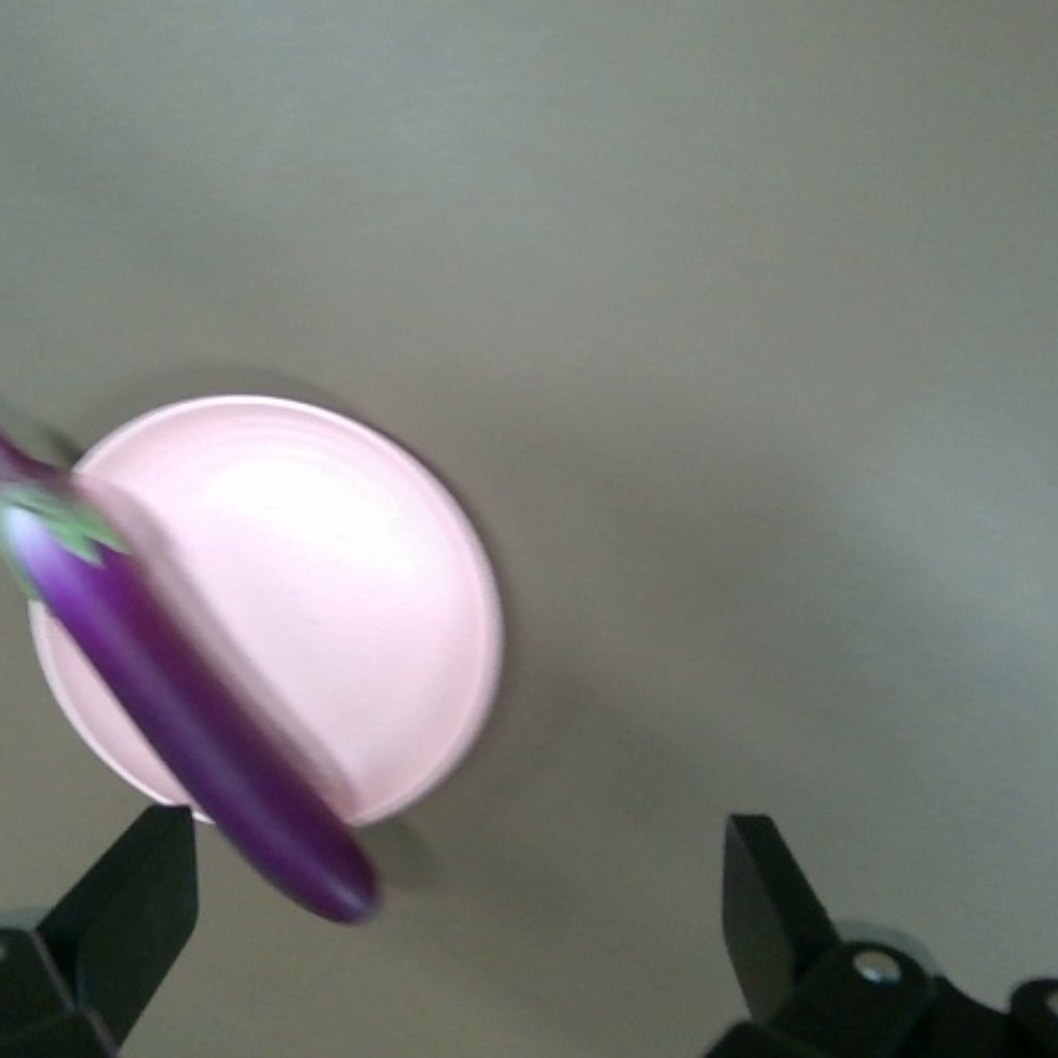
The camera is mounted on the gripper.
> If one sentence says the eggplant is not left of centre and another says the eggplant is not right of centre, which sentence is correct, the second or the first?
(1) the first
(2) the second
(2)
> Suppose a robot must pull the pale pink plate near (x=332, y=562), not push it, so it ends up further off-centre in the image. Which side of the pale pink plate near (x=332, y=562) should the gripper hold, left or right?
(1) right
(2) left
(2)
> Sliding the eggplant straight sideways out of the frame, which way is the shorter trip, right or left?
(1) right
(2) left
(2)
